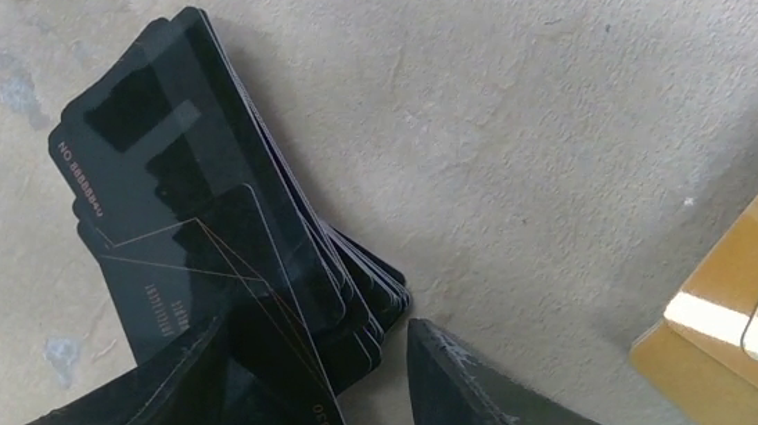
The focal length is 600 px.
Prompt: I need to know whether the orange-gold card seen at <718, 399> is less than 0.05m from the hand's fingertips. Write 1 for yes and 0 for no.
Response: 0

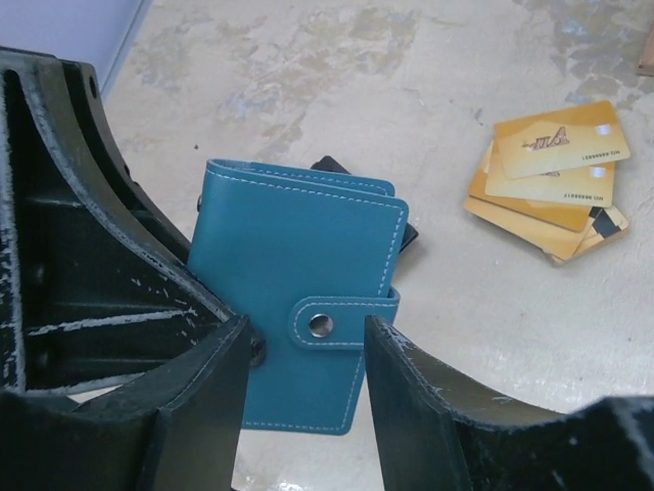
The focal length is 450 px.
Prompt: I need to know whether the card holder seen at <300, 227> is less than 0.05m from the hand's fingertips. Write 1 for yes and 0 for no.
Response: 1

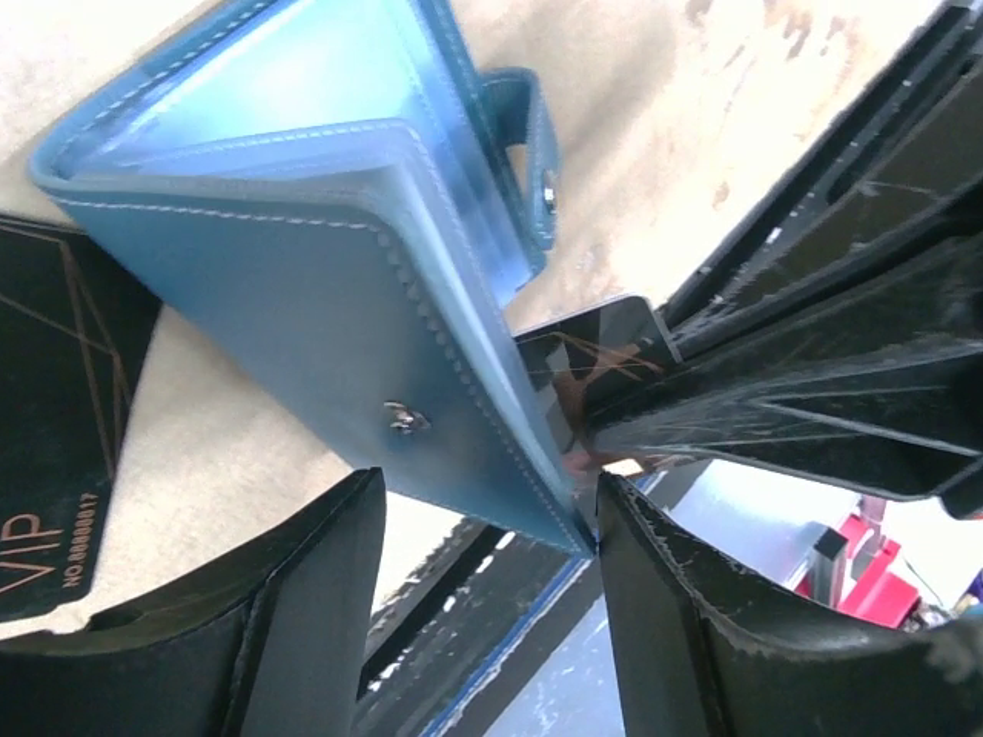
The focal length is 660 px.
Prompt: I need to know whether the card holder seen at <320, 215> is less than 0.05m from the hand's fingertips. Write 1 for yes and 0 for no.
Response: 0

